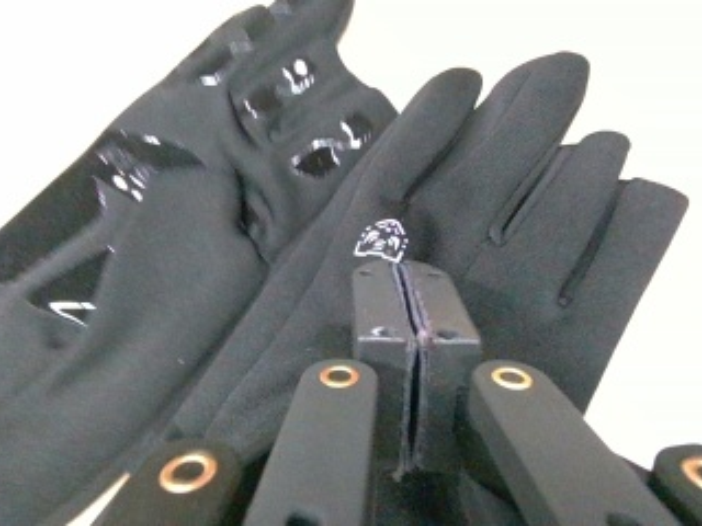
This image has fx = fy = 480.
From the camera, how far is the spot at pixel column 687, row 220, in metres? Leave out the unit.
0.148
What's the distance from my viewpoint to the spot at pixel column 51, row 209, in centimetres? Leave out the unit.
16.4
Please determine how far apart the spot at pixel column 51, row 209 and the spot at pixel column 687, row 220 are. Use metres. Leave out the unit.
0.209
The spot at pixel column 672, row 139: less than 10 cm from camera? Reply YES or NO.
NO
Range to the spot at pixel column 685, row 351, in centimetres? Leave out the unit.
13.4
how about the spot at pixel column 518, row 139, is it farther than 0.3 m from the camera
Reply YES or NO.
NO
